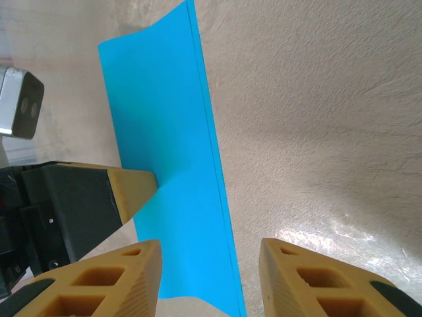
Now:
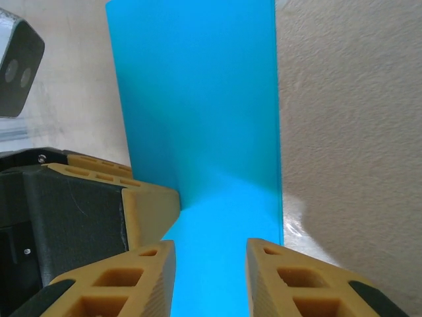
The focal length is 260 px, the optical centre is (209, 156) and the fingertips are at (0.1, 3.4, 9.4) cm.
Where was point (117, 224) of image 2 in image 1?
[107, 194]
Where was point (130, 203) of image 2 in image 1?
[114, 179]
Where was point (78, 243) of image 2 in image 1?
[82, 209]
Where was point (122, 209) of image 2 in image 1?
[109, 183]
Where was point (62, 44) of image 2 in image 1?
[66, 79]
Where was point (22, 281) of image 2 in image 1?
[51, 242]
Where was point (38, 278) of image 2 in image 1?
[61, 239]
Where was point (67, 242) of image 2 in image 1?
[75, 210]
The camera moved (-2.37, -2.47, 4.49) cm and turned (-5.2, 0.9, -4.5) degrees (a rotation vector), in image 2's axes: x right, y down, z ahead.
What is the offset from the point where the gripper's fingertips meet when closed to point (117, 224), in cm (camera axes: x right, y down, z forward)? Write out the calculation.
In image 1: (107, 194)
Lens distortion: small
Without the rotation = (107, 194) rotated by (5.2, -0.9, 4.5) degrees = (101, 162)
Disparity in y = 162 - 224 = -62 px
Pixels from centre = 162 - 156 = 6 px
Depth = (focal length · move down - pixels from centre · move ahead) / disparity = (260 · (-2.47) - 6 · 4.49) / (-62) = (-642.2 - 26.94) / (-62) = -669.14 / (-62) = 10.8 cm
Right of the camera = (x - centre x) · depth / focal length = (117 - 209) · 10.8 / 260 = -3.8 cm
Down from the camera = (y - centre y) · depth / focal length = (224 - 156) · 10.8 / 260 = 2.8 cm
From the fingertips = (right, down, depth) - fingertips = (-3.8, 2.8, 10.8) - (0.1, 3.4, 9.4) = (-3.9, -0.6, 1.4) cm
Would the fingertips close on that exact spot? maybe
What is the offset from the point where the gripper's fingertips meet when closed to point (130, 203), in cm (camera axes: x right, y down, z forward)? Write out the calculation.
In image 1: (114, 179)
Lens distortion: small
Without the rotation = (114, 179) rotated by (5.2, -0.9, 4.5) degrees = (109, 148)
Disparity in y = 148 - 203 = -55 px
Pixels from centre = 148 - 156 = -8 px
Depth = (focal length · move down - pixels from centre · move ahead) / disparity = (260 · (-2.47) - (-8) · 4.49) / (-55) = (-642.2 - (-35.92)) / (-55) = -606.28 / (-55) = 11.0 cm
Right of the camera = (x - centre x) · depth / focal length = (130 - 209) · 11.0 / 260 = -3.3 cm
Down from the camera = (y - centre y) · depth / focal length = (203 - 156) · 11.0 / 260 = 2.0 cm
From the fingertips = (right, down, depth) - fingertips = (-3.3, 2.0, 11.0) - (0.1, 3.4, 9.4) = (-3.4, -1.4, 1.6) cm
Would the fingertips close on that exact spot? no
